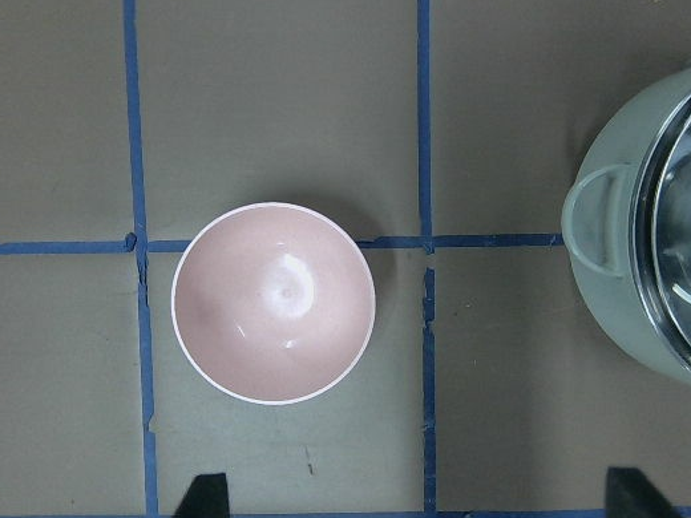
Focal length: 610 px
The point at (606, 307) vs the point at (277, 168), which is nearer the lens?
Answer: The point at (606, 307)
I'd like to know the distance between the point at (606, 307) and the point at (277, 168). Measure in mm. A rough figure will do.
Answer: Approx. 278 millimetres
need distance the point at (498, 80) to the point at (108, 19)
Measure in mm. A rough figure will do.
Answer: Approx. 324 millimetres
What distance is the point at (622, 461) from the camera at in mm? A rough figure will do.
Answer: Approx. 516 millimetres
Next, the distance between the point at (622, 461) and the point at (73, 199). Measure in mm. A rough figure will do.
Answer: Approx. 515 millimetres
